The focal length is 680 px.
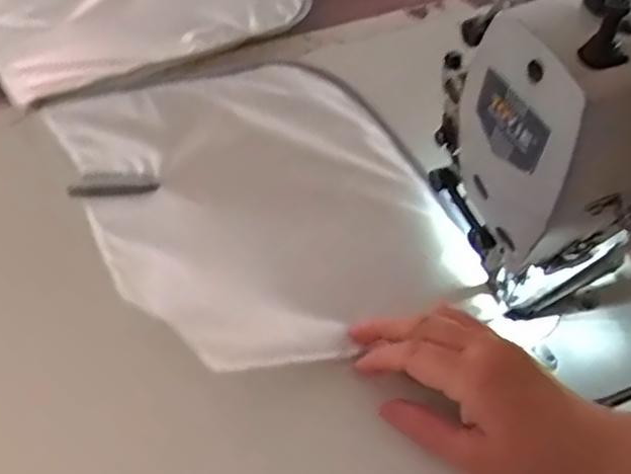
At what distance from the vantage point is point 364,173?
500mm

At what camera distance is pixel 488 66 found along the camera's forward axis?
0.318 metres

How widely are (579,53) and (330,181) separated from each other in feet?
0.814

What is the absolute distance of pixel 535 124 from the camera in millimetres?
296

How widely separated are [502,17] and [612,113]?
6.8cm

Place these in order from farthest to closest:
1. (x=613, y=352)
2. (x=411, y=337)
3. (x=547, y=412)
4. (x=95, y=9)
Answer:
(x=95, y=9) > (x=613, y=352) > (x=411, y=337) > (x=547, y=412)

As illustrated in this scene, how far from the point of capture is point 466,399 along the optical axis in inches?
14.19

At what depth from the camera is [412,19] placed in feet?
2.103

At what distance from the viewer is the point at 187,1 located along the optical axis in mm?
625

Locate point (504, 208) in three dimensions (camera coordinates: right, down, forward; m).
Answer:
(0.096, -0.015, 0.345)

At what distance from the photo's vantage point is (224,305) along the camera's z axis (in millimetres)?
426

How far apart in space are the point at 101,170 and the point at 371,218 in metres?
0.196

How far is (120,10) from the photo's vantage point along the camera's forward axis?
61.1cm

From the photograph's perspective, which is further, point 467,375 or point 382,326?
point 382,326

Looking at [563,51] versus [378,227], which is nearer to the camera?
[563,51]

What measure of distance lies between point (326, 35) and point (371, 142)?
148 millimetres

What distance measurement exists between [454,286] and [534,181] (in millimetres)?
161

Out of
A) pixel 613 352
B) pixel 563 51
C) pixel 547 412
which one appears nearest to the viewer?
pixel 563 51

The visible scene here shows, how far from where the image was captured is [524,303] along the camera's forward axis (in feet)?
1.460

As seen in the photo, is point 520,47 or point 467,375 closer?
point 520,47

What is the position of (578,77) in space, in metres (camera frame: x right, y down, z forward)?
(0.107, -0.065, 0.275)

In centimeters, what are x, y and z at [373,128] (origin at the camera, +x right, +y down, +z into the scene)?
(4.7, -8.7, 54.2)
